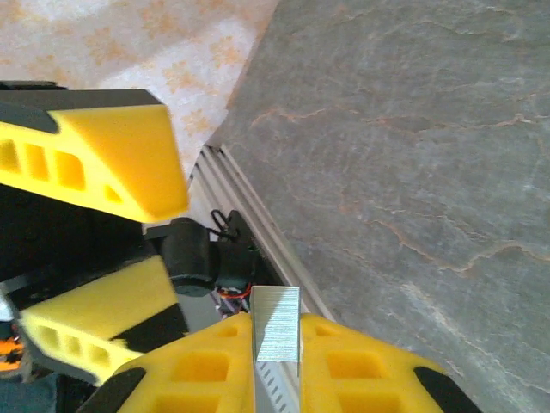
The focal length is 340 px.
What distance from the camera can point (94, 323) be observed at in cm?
11.9

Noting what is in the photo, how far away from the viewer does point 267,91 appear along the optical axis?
0.533m

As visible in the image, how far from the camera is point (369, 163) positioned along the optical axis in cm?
35.1

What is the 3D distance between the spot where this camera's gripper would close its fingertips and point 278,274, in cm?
35.2

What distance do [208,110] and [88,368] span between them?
59.9cm

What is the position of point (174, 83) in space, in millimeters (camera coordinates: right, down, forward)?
(-189, -218, 606)

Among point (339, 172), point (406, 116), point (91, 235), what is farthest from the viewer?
point (339, 172)

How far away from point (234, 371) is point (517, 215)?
252 millimetres

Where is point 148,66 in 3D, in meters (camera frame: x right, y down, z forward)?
(-0.223, -0.235, 0.572)

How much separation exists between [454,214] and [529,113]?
90 millimetres

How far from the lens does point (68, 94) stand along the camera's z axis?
0.101 metres

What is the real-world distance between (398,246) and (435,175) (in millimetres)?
71

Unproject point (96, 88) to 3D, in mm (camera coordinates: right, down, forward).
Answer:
(-303, -192, 555)

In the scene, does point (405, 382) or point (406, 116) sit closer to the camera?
point (405, 382)

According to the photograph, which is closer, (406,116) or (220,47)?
(406,116)

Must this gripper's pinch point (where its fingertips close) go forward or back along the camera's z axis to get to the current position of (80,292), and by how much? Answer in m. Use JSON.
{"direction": "forward", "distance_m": 0.041}

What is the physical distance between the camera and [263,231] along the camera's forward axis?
1.589 feet

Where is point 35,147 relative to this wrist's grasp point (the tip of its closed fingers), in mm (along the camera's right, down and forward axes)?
(-69, -51, 0)

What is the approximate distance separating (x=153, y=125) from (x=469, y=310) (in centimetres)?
26.1

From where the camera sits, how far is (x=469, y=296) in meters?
0.255

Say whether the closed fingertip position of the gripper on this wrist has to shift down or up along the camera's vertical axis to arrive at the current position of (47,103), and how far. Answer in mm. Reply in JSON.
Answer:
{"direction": "up", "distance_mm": 62}

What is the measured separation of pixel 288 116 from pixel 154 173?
40.7 cm

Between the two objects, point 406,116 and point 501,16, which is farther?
point 406,116

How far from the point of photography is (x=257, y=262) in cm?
46.4

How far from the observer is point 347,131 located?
38.4cm

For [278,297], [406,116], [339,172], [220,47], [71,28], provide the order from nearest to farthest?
[278,297] < [406,116] < [339,172] < [71,28] < [220,47]

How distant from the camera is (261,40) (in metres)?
0.576
